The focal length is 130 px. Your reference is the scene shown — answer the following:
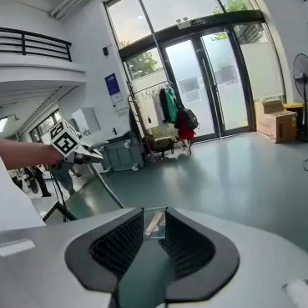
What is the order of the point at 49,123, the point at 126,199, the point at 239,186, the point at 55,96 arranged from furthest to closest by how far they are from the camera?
1. the point at 49,123
2. the point at 55,96
3. the point at 126,199
4. the point at 239,186

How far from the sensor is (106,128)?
3004mm

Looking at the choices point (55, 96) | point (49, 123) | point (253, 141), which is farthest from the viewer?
point (49, 123)

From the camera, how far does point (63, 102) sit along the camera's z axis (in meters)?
3.043

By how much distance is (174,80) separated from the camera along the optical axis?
2.441 m

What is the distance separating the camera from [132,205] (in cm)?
158.7

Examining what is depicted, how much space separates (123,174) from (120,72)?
2189 mm

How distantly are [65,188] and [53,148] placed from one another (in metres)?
3.044

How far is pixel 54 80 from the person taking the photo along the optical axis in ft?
6.165

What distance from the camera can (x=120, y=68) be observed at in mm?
2360

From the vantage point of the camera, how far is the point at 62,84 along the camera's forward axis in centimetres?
220.7

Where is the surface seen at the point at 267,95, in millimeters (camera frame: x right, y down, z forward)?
(2385, -1196, 1974)

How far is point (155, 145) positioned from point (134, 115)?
805mm

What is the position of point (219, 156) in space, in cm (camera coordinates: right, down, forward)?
(109.6, 4.8, 197.6)

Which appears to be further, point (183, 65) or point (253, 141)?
point (183, 65)

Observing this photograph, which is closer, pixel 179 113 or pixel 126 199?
pixel 126 199

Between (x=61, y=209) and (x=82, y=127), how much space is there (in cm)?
257.0

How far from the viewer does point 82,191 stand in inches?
94.32

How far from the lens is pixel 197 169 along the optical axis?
1.866 metres

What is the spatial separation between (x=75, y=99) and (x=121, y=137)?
1814mm

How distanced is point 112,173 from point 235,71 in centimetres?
345.6

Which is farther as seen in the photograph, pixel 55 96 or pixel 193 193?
pixel 55 96

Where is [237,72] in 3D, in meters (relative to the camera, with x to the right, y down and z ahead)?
(1.697, -1.638, 2.008)
